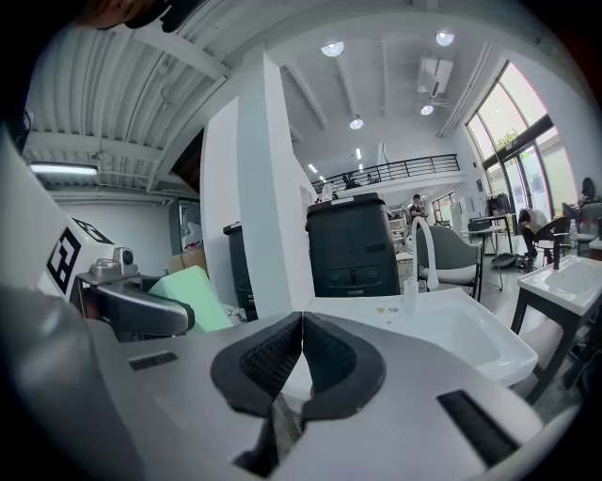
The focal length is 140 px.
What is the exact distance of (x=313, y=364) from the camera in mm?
85

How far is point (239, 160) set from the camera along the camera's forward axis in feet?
2.016

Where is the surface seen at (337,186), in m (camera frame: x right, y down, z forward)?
(1.488, -2.381, 5.825)

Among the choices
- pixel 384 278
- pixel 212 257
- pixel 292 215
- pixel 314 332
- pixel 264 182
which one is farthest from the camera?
pixel 212 257

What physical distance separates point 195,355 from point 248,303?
3.977 feet

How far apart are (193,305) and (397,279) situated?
99.2 centimetres

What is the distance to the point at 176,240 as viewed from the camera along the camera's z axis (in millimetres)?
1667

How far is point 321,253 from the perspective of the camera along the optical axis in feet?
2.949

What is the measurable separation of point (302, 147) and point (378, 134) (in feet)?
10.853

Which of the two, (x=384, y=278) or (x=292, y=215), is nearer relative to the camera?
(x=292, y=215)

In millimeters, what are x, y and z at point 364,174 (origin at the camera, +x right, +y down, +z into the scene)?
(2676, -2920, 5547)

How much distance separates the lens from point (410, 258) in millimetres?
1236

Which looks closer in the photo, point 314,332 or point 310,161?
point 314,332

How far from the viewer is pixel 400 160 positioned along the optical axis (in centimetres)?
464.1

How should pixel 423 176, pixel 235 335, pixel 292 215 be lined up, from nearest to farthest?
pixel 235 335
pixel 292 215
pixel 423 176

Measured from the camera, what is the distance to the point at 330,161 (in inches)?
231.19

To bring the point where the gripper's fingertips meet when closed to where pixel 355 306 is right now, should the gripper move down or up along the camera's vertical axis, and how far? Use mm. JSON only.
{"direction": "down", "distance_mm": 238}

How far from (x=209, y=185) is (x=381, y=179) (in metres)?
6.211

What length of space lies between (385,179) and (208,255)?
6403mm

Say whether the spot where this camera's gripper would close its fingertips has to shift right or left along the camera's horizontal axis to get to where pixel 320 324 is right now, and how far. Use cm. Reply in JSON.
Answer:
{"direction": "right", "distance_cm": 1.8}

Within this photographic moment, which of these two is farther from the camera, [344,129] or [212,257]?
[344,129]

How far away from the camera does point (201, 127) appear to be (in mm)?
1244

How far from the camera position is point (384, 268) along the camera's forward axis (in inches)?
30.33

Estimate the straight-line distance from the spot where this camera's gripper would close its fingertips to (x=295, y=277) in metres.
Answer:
0.499

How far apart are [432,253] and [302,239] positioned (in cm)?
53.4

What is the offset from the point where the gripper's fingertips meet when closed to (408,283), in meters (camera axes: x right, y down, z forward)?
(0.408, 0.106, 0.347)

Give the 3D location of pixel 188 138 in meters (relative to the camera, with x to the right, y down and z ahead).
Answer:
(-1.522, -1.373, 1.332)
